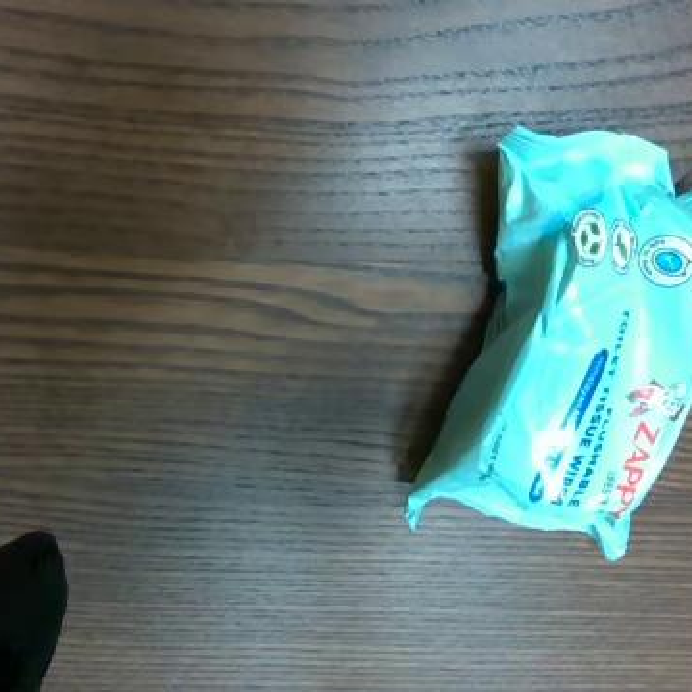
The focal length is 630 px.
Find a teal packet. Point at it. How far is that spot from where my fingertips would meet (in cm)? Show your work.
Where the fingertips would meet: at (375, 568), depth ≈ 9.5 cm
Teal packet: at (623, 256), depth ≈ 15.9 cm
Ahead = object depth - fingertip depth = 15.9 - 9.5 = 6.4 cm
Right of the fingertips ≈ 6.3 cm
Down from the fingertips ≈ -5.7 cm
Total distance = sqrt(ahead^2 + right^2 + down^2) = sqrt(6.4^2 + 6.3^2 + (-5.7)^2) = 10.6 cm
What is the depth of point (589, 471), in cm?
18.2
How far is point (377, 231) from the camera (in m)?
0.185
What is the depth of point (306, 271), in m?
0.186
